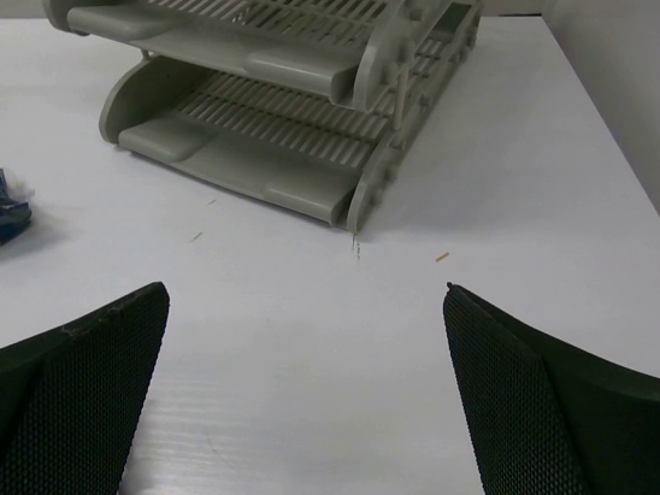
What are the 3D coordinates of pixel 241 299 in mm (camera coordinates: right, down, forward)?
(-60, 35, 318)

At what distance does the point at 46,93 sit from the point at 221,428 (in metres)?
0.409

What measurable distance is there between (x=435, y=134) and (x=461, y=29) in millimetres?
123

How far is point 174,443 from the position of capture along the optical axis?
0.851 feet

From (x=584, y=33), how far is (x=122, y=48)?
517mm

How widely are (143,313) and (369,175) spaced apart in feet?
0.753

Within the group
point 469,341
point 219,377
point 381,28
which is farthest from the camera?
point 219,377

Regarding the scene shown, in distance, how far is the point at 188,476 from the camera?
249 millimetres

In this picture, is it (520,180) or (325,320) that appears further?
(520,180)

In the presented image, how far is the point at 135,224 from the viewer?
0.360 meters

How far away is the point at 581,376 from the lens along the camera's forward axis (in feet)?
0.261

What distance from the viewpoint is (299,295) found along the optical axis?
32.0 centimetres

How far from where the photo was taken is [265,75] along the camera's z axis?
276 millimetres

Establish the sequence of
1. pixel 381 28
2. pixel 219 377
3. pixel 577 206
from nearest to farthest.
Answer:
pixel 381 28
pixel 219 377
pixel 577 206

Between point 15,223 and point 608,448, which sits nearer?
point 608,448

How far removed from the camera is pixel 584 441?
71 mm

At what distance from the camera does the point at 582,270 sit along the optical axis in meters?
0.334

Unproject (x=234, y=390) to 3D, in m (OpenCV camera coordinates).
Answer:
(-0.056, 0.084, 0.278)

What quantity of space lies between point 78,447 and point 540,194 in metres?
0.370

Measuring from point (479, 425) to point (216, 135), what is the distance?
35.4 cm

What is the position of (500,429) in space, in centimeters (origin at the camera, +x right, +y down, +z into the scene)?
(3.7, 4.0, 10.4)

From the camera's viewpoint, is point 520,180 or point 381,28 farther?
point 520,180

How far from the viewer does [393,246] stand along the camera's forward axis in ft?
1.140
